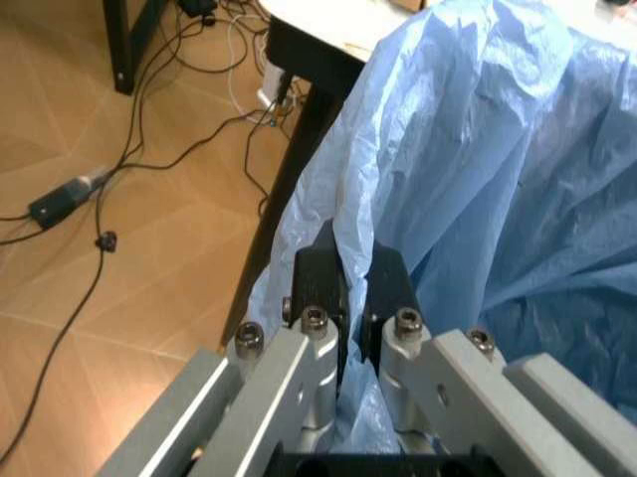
Please report the distance between the lens and the spot at pixel (136, 253). Give it in centimeters. 91.2cm.
How much distance separates the camera from the spot at pixel (441, 155) in centimeters? 15.6cm.
Given the spot at pixel (479, 58) and the spot at pixel (215, 34), return the one farther from the camera. The spot at pixel (215, 34).
Work out how far the spot at pixel (438, 27) is from the camera's viewpoint. Give it in centimeters. 12.7cm.
Check if the spot at pixel (113, 148) is closer to camera than the spot at pixel (613, 247). Write 1 for yes and 0 for no. 0
